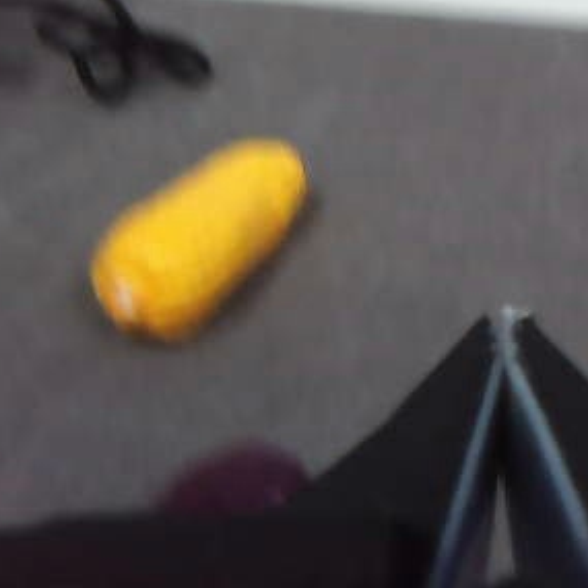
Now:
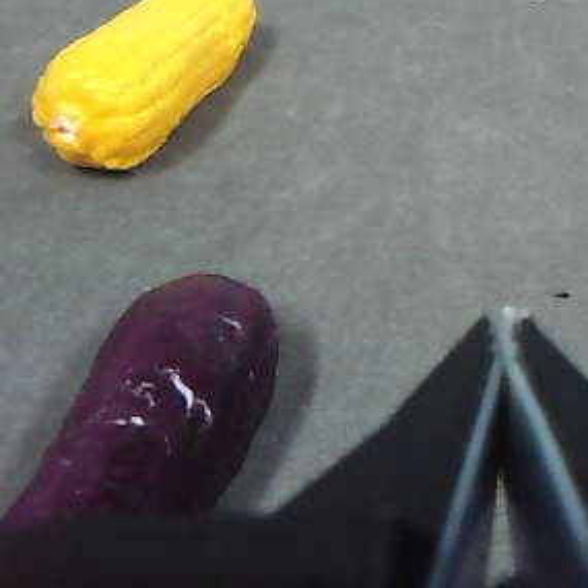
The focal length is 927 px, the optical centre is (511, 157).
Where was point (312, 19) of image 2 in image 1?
[357, 183]
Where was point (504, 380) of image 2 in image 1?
on the gripper
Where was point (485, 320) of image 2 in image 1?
on the gripper
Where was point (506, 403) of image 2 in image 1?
on the gripper
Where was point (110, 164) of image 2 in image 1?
[162, 330]
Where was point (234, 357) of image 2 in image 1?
hidden
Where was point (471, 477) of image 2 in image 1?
on the gripper
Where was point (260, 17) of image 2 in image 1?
[309, 182]
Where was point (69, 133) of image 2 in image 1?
[126, 299]
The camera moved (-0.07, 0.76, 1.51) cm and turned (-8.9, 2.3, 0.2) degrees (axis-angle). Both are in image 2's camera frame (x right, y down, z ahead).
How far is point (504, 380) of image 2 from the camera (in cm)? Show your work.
Match in image 1: it moves with the camera, so can't triangulate
Depth: about 11.0 cm
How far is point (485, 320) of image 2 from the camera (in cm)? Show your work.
Match in image 1: it moves with the camera, so can't triangulate
Depth: about 12.5 cm
